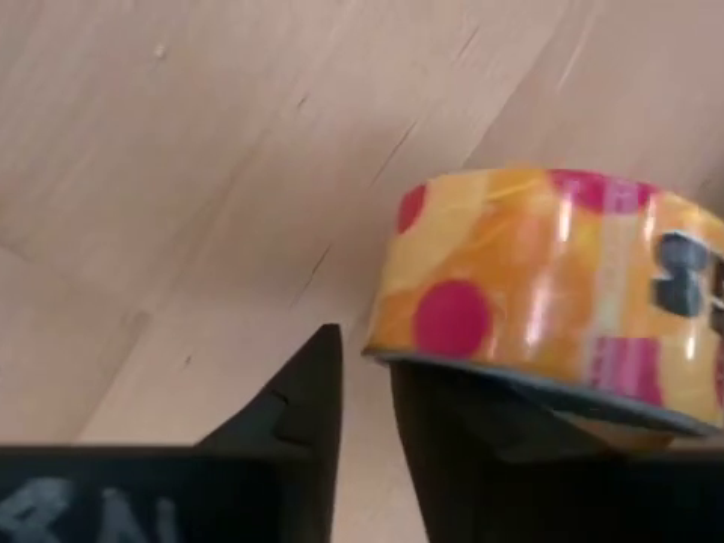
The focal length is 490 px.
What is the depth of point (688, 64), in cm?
13.4
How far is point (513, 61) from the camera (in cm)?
12.0
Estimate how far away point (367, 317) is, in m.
0.135
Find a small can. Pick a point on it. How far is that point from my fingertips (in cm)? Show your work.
Where the fingertips would meet: pixel (359, 354), depth ~ 10.9 cm
Small can: pixel (554, 294), depth ~ 7.0 cm
Forward = object depth - fingertip depth = 7.0 - 10.9 = -3.9 cm
Right of the fingertips ~ 2.4 cm
Down from the fingertips ~ -1.5 cm
Straight-line distance = sqrt(forward**2 + right**2 + down**2) = sqrt((-3.9)**2 + 2.4**2 + (-1.5)**2) = 4.8 cm
